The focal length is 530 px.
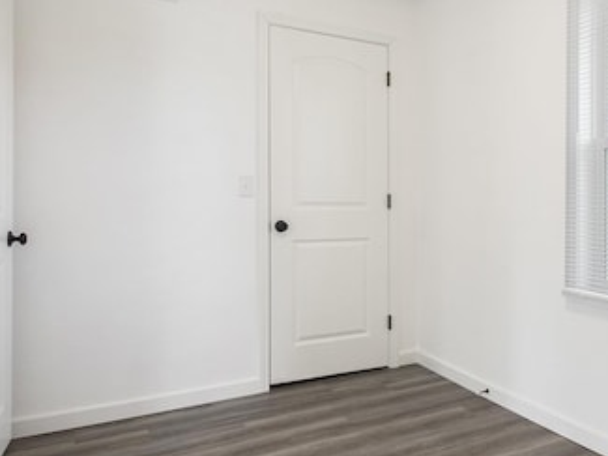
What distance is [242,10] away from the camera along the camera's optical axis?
3.11 m

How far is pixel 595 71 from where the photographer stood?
86.4 inches

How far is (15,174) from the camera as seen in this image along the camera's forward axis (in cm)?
279

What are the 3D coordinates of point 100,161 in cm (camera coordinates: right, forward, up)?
(-101, 292, 36)

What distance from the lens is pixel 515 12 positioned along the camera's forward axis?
8.66 feet

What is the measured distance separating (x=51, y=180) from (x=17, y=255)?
0.38 metres

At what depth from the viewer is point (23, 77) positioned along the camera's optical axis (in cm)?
277

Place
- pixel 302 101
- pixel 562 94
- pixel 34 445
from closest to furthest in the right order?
pixel 562 94 < pixel 34 445 < pixel 302 101

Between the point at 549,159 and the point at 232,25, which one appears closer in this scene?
the point at 549,159

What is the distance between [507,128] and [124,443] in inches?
96.8

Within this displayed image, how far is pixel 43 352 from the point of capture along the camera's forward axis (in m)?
2.90

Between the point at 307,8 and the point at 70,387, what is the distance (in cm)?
245

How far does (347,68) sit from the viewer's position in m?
3.39

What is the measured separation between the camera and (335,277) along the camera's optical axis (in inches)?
137

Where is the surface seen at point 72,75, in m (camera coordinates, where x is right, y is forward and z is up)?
(-1.13, 2.83, 0.78)

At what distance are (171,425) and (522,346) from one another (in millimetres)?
1843

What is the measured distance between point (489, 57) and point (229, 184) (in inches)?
66.2

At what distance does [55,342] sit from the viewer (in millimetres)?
2915

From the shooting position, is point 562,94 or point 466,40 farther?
point 466,40

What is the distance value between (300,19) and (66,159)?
4.97 ft

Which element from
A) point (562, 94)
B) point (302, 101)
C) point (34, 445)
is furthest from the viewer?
point (302, 101)

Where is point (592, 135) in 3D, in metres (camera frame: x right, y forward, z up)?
(1.34, 2.24, 0.43)

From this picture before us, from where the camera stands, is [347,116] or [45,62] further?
[347,116]
